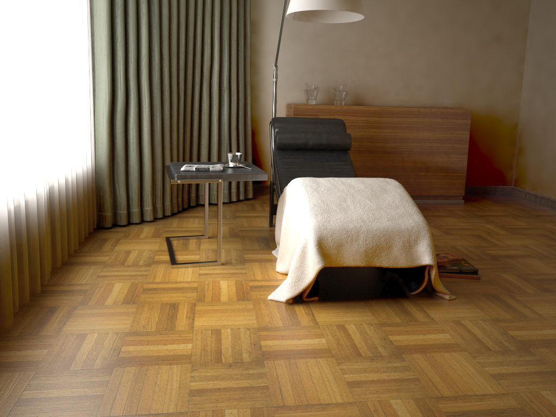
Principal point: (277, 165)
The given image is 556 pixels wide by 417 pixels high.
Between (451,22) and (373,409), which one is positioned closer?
(373,409)

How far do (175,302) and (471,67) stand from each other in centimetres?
392

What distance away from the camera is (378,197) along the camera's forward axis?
2.46 metres

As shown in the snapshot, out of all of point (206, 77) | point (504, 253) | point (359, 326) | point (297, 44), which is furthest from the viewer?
point (297, 44)

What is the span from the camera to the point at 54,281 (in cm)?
240

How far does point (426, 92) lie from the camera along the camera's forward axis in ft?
15.8

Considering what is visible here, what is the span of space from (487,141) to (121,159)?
3.64 meters

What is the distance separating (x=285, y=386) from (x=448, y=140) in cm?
339

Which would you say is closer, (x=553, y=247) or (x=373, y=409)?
(x=373, y=409)

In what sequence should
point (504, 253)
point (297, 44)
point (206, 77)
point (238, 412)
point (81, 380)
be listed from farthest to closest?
point (297, 44), point (206, 77), point (504, 253), point (81, 380), point (238, 412)

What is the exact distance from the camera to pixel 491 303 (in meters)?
2.30

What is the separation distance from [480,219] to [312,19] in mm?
2241

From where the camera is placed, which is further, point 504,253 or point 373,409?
point 504,253

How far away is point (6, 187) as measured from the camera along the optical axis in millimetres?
1813

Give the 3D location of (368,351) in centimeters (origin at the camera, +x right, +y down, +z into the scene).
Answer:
(35, 71, 182)

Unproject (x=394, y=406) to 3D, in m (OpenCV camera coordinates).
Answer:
(0.36, 0.75, 1.50)

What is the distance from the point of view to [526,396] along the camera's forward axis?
61.8 inches

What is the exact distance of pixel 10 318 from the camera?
6.08 ft

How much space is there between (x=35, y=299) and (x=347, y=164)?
2.17m

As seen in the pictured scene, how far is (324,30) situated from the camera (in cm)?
459

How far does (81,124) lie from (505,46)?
4122mm

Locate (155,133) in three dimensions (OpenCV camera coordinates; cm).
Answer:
(-91, -24, 354)

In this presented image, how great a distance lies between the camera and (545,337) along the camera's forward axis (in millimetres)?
1972
